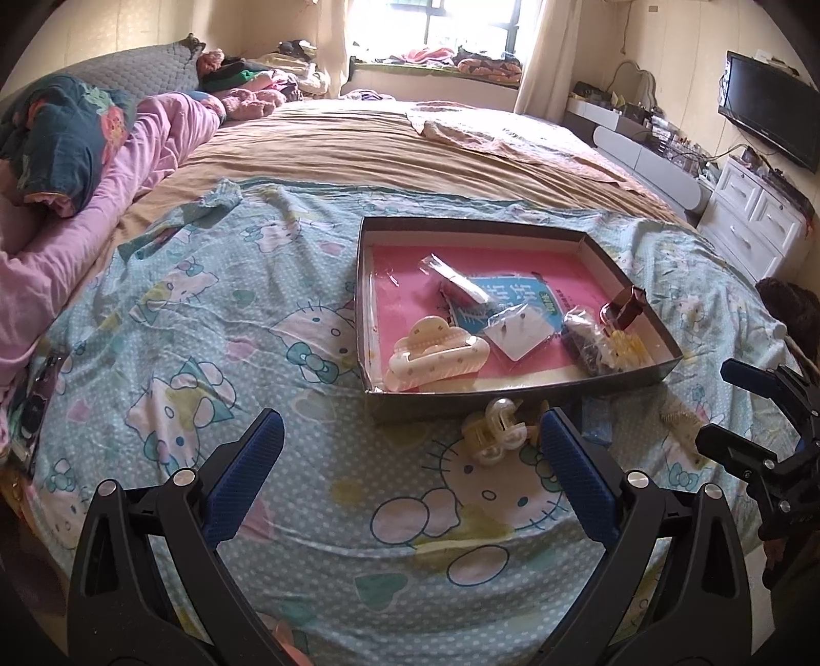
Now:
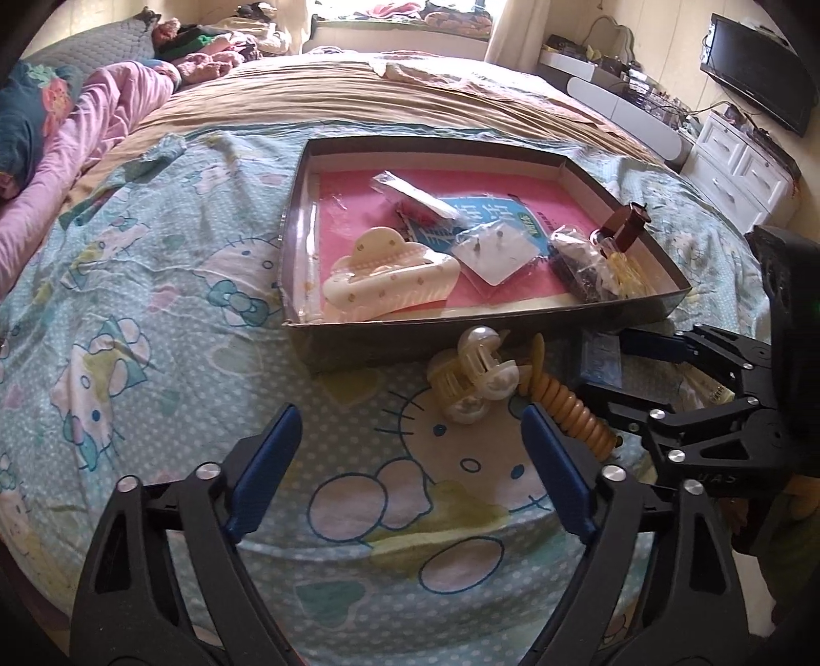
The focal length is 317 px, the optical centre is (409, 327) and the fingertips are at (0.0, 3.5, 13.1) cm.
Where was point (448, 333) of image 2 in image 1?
[478, 401]
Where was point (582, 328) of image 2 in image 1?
[581, 396]
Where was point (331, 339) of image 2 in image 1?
[397, 403]
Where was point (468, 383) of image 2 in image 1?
[491, 437]
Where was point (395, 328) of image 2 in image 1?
[442, 398]
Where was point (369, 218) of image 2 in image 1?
[417, 296]
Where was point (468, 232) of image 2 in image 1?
[497, 316]
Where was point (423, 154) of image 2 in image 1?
[462, 234]
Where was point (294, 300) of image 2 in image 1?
[366, 370]
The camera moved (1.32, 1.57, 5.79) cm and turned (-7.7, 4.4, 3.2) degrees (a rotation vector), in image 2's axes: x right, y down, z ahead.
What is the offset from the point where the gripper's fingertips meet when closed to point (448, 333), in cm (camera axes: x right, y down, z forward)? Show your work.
In image 1: (478, 401)
Lens distortion: too large to triangulate
Depth ≈ 14.1 cm
Right of the camera = (x - centre x) × depth / focal length = (448 - 409) × 14.1 / 317 = 1.7 cm
Down from the camera = (y - centre y) × depth / focal length = (333 - 327) × 14.1 / 317 = 0.3 cm
Offset = (right, down, depth) - fingertips = (1.7, 0.3, 14.1) - (0.0, 3.5, 13.1) = (1.7, -3.2, 1.0) cm
Would closing now pinch that exact spot? no
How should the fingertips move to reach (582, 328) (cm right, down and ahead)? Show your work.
In image 1: (581, 396)
Lens distortion: too large to triangulate
Depth ≈ 16.5 cm
Right of the camera ≈ 10.1 cm
Down from the camera ≈ 0.1 cm
Offset = (right, down, depth) - fingertips = (10.1, 0.1, 16.5) - (0.0, 3.5, 13.1) = (10.1, -3.4, 3.4) cm
Would closing now pinch that exact spot? no
